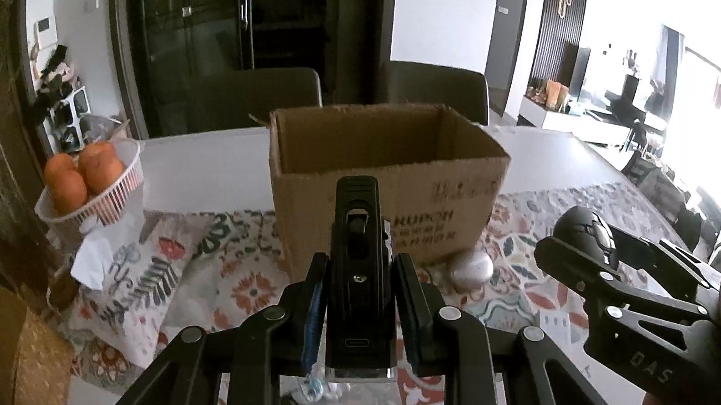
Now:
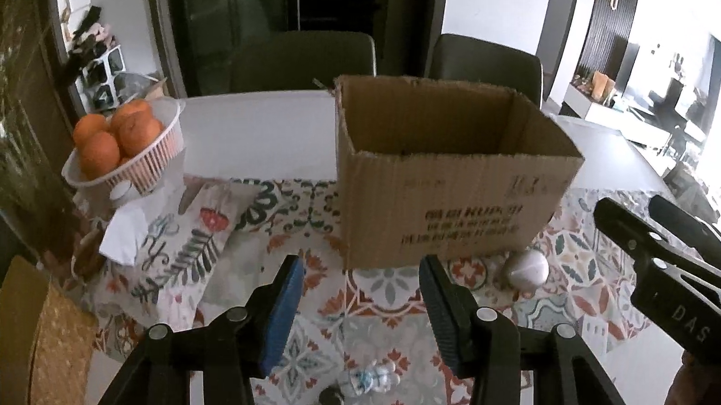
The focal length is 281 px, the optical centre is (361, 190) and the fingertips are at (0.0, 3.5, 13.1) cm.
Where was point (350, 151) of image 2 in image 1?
[277, 174]
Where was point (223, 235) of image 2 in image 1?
[180, 263]
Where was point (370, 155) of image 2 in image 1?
[294, 176]
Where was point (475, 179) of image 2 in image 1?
[395, 189]
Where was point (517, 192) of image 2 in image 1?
[443, 197]
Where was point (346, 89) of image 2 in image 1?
[282, 121]
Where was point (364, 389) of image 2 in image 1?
[314, 395]
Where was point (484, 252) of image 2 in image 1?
[426, 261]
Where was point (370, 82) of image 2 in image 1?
[303, 113]
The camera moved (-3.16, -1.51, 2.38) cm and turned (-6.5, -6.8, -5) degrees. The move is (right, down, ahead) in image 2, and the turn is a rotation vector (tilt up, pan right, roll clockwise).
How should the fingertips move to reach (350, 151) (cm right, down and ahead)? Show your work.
Same point in image 1: (277, 174)
Lens distortion: too large to triangulate
Depth by eye ≈ 18.5 cm
Right of the camera = (x − centre x) × depth / focal length = (350 − 361) × 18.5 / 281 = -0.7 cm
Down from the camera = (y − centre y) × depth / focal length = (151 − 190) × 18.5 / 281 = -2.6 cm
Offset = (right, down, depth) − fingertips = (-0.7, -2.6, 18.5) − (0.0, 3.5, 13.1) = (-0.7, -6.1, 5.4) cm
If I closed now, would that point be between the fingertips? no
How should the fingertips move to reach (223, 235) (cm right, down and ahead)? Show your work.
Same point in image 1: (180, 263)
Lens distortion: too large to triangulate
Depth by eye ≈ 27.9 cm
Right of the camera ≈ -15.1 cm
Down from the camera ≈ 4.9 cm
Offset = (right, down, depth) − fingertips = (-15.1, 4.9, 27.9) − (0.0, 3.5, 13.1) = (-15.1, 1.4, 14.8) cm
If I closed now, would that point be between the fingertips? no
